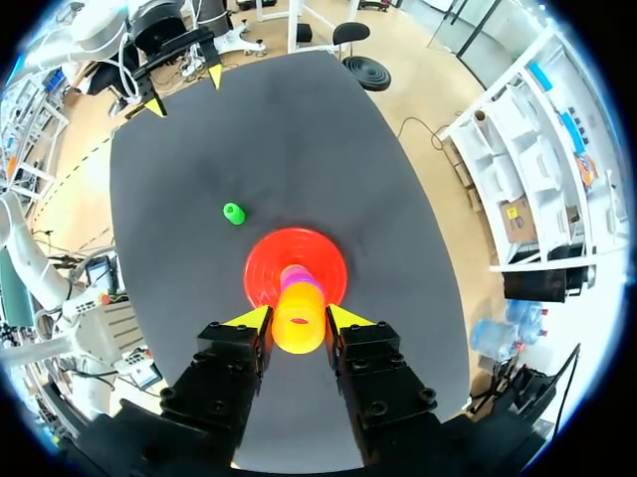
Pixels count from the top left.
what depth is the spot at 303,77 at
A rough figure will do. approx. 16 inches
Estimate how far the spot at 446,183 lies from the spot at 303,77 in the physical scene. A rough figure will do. approx. 48 inches
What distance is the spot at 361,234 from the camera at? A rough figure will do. approx. 14 inches
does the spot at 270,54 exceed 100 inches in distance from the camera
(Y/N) N
